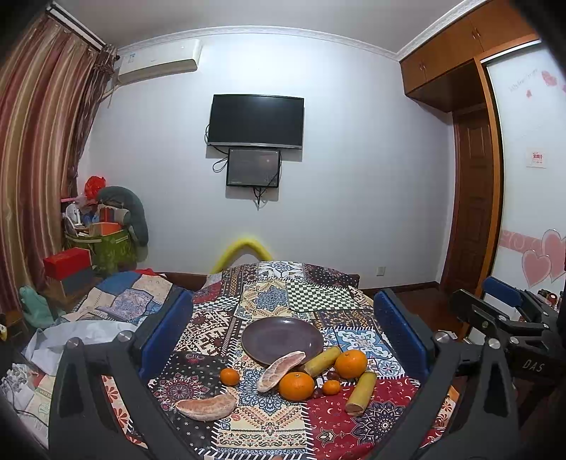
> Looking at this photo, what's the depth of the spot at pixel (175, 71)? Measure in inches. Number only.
55.1
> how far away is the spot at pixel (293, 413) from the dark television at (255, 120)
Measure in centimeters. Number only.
169.7
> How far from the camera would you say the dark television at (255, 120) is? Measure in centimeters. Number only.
151.2
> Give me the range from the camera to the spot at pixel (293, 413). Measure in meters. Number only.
0.258
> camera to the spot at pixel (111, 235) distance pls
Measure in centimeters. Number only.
124.1
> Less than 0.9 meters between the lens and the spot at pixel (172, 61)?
No
